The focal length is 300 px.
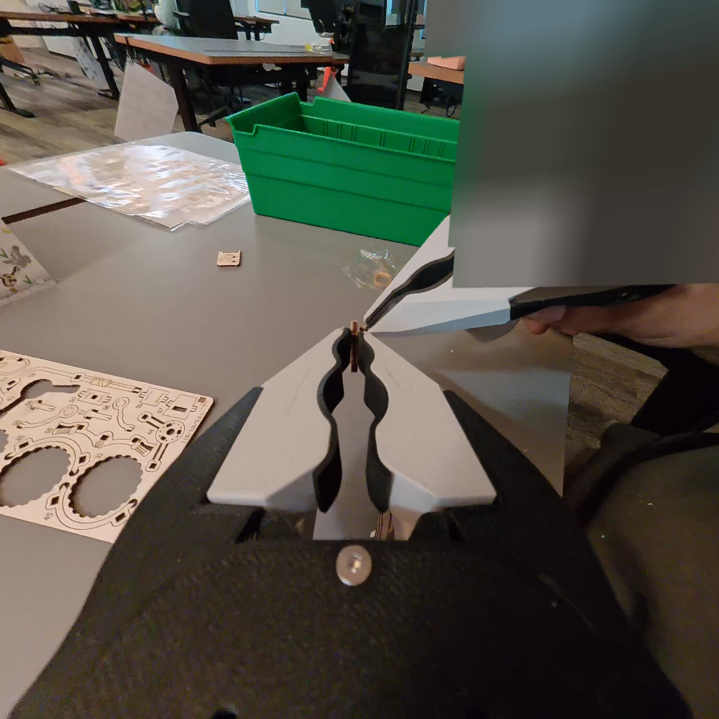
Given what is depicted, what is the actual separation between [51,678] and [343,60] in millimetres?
3376

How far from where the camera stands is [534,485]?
6.7 cm

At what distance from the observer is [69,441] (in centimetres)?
18.0

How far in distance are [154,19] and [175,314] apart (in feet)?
15.11

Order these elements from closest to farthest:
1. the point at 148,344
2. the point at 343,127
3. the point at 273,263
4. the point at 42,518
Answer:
1. the point at 42,518
2. the point at 148,344
3. the point at 273,263
4. the point at 343,127

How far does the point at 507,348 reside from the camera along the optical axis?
0.908ft

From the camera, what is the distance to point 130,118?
1942 millimetres

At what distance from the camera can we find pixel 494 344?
0.914 ft

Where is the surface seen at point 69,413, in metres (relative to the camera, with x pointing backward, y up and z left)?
(-0.191, -0.034, 0.184)

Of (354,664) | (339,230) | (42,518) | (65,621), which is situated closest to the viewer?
(354,664)

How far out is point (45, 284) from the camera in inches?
10.52

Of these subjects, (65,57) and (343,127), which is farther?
(65,57)

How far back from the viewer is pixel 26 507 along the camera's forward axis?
15.5 centimetres

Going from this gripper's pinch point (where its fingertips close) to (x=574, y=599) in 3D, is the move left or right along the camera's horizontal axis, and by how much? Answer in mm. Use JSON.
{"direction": "right", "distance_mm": 35}

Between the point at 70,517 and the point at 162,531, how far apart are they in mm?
153

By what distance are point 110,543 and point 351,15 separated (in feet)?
12.38

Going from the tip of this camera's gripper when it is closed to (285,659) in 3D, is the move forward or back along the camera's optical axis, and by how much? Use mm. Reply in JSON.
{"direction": "back", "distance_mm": 112}

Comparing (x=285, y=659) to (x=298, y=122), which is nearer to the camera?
(x=285, y=659)

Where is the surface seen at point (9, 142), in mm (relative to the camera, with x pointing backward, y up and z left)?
(-2299, 1654, 2670)

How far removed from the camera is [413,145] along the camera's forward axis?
0.46 meters

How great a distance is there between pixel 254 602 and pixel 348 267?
1.021 feet

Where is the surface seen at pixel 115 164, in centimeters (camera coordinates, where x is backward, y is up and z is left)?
(-46.1, 29.8, 37.2)

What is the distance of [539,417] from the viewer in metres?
0.23

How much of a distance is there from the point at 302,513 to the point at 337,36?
3.88 metres

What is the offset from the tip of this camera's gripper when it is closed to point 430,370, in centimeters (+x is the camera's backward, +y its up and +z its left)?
(-9.7, -2.3, -5.9)

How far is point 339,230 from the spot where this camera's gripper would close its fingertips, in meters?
0.29

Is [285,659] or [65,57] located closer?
[285,659]
